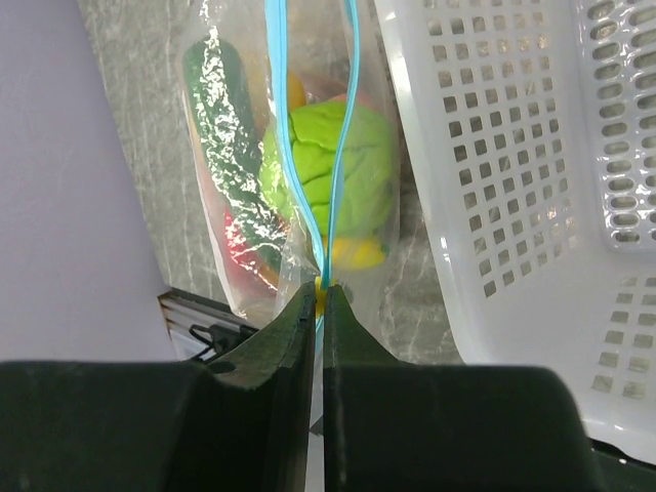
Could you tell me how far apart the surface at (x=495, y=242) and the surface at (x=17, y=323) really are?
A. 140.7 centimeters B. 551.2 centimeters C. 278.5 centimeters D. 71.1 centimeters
D.

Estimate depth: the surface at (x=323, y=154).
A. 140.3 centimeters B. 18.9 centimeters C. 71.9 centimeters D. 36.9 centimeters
B.

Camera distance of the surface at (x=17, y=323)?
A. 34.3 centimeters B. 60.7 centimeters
B.

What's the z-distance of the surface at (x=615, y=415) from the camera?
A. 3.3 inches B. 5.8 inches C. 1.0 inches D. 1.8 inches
B.

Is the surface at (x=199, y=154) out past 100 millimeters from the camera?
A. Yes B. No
A.

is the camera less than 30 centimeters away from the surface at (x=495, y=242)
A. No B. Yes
B.

